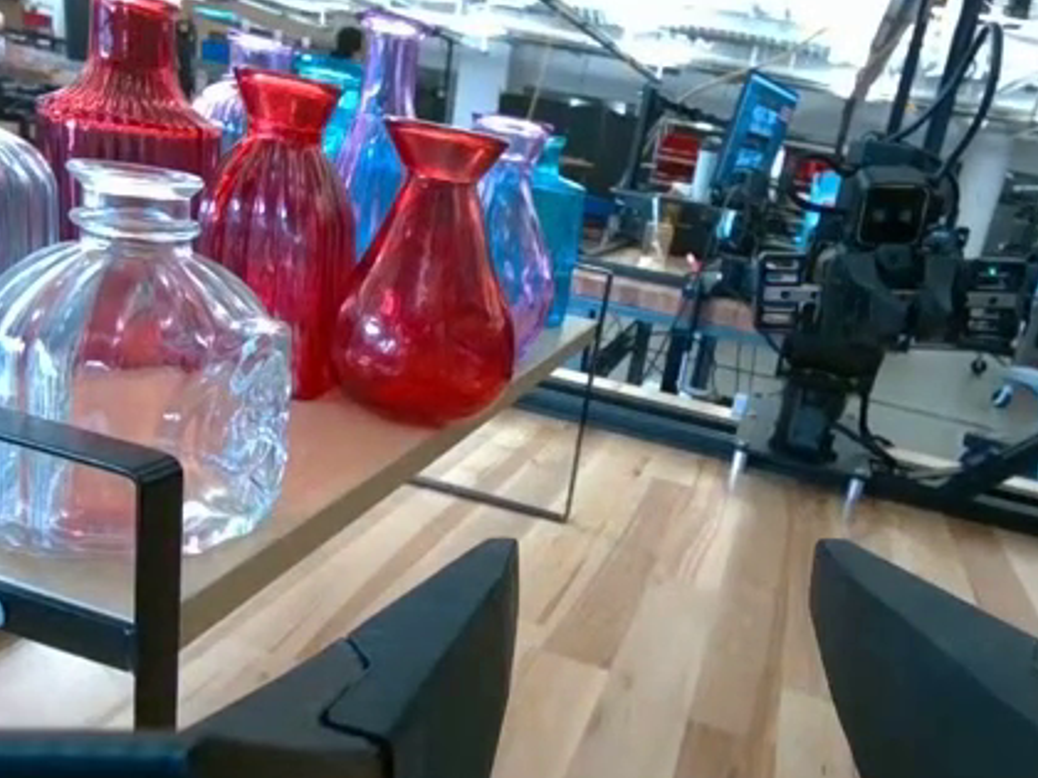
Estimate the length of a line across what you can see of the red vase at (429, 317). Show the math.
Physical span ≈ 9.9 cm
Endpoints: (407, 420), (470, 133)
Apparent span = √((470 - 407)² + (420 - 133)²) = 294 px
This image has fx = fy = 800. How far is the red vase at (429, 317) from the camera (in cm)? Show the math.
Distance = focal length · physical span / apparent span = 800 · 9.9 / 294 = 26.9 cm
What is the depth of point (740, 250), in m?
1.744
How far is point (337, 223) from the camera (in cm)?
29.4
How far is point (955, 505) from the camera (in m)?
0.726
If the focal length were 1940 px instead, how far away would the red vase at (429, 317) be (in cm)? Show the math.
Distance = focal length · physical span / apparent span = 1940 · 9.9 / 294 = 65.3 cm
